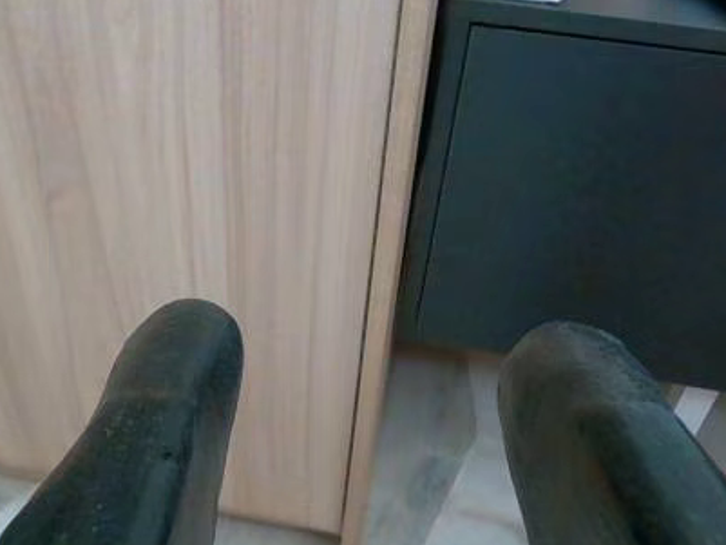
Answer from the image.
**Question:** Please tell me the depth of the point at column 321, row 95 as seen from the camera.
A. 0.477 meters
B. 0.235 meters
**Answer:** A

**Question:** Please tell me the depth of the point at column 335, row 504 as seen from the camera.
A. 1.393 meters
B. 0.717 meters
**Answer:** B

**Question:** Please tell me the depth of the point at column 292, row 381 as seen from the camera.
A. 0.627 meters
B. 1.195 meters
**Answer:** A

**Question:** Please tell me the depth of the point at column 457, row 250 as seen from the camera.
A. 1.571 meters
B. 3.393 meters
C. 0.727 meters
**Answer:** C

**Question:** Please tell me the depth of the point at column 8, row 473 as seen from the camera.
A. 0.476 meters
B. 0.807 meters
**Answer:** B

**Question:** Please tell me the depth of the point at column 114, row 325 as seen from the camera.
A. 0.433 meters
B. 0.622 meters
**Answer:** B

